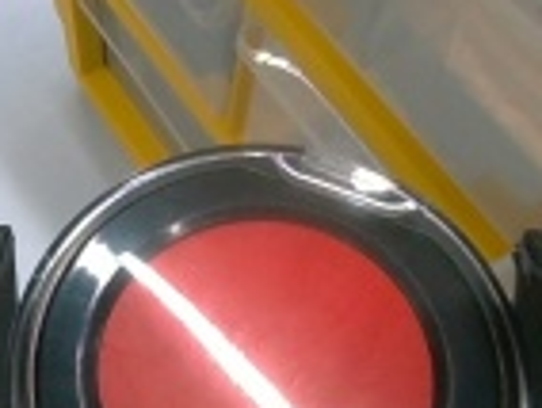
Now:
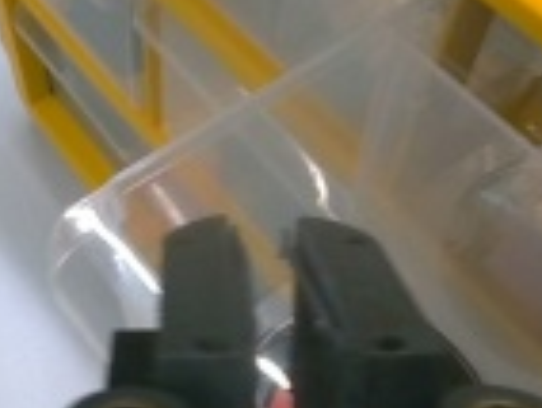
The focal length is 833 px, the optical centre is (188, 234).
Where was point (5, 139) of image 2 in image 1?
[53, 107]
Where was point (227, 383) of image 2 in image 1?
on the gripper
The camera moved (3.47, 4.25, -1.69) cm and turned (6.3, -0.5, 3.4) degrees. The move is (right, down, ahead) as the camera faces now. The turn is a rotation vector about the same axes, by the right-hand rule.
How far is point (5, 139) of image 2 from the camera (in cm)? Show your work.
Same point in image 1: (53, 107)
Lens distortion: small
Without the rotation = (53, 107) rotated by (-6.3, 0.5, -3.4) degrees = (57, 207)
Parallax in y = 207 - 139 = 68 px
Pixels from centre = 207 - 234 = -27 px
Depth = (focal length · move down - pixels from centre · move ahead) / parallax = (833 · 4.25 - (-27) · (-1.69)) / 68 = (3540.25 - 45.63) / 68 = 3494.62 / 68 = 51.4 cm
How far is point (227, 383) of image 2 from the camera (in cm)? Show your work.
Same point in image 1: it moves with the camera, so can't triangulate
Depth by eye ≈ 8.0 cm
